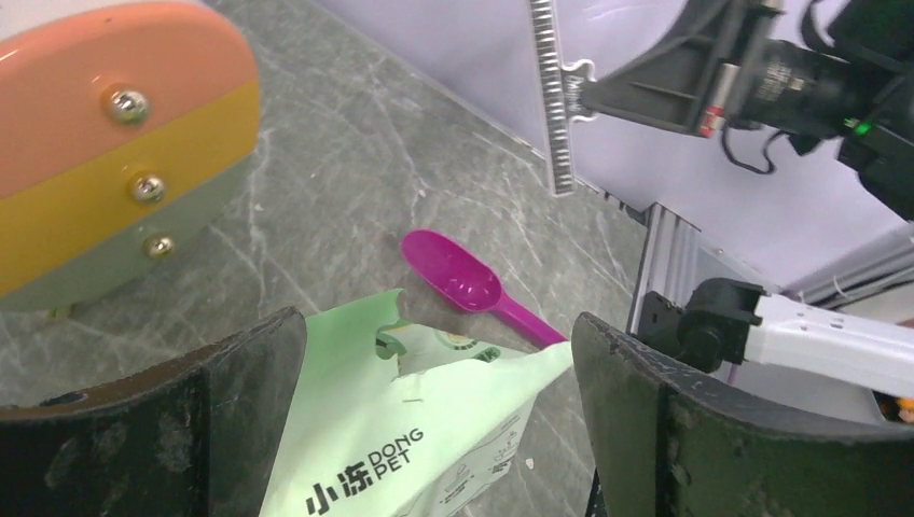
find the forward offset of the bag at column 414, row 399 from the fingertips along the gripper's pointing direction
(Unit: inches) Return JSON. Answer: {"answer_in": 1.0}
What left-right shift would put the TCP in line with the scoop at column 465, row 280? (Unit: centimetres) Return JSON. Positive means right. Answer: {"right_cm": 1.4}
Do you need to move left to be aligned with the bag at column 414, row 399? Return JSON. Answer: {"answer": true}
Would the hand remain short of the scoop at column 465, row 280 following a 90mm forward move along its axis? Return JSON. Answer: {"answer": true}
